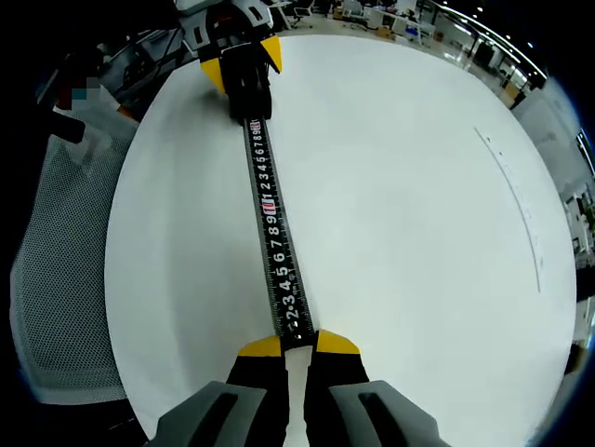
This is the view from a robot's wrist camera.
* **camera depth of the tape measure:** 11.2 cm
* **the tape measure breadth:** 2.1 cm
